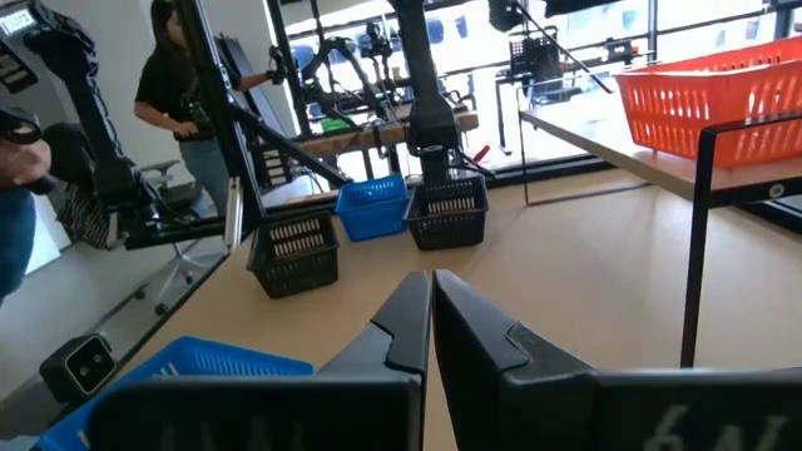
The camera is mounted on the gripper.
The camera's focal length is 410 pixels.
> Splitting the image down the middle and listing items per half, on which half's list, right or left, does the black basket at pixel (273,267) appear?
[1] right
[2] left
[2]
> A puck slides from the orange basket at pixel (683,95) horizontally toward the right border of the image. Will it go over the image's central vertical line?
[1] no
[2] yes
[1]
